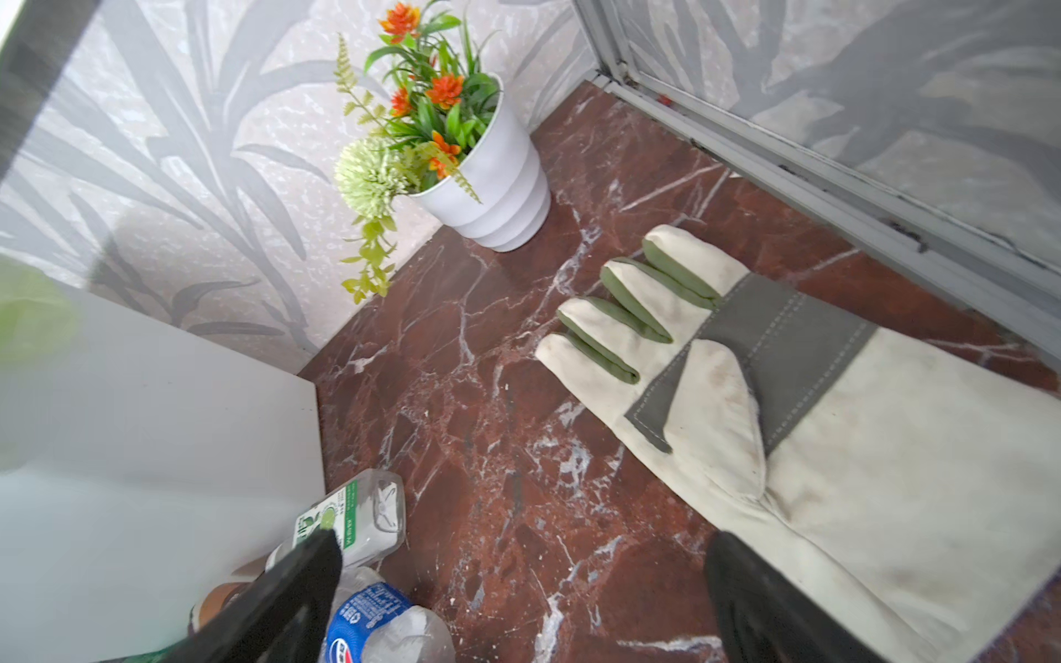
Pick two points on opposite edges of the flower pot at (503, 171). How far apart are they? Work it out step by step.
Actual span ≈ 10.2 cm
Edges: (458, 231), (532, 144)
Span in the image = √((532 − 458)² + (231 − 144)²) = 114 px
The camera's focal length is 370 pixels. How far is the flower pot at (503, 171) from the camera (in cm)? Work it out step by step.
Distance = focal length × actual span / span in the image = 370 × 10.2 / 114 = 33.1 cm
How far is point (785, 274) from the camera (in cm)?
24.0
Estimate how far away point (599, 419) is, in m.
0.274
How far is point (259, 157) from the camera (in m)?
0.444
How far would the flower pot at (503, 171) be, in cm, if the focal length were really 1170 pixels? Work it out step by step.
Distance = focal length × actual span / span in the image = 1170 × 10.2 / 114 = 104.7 cm
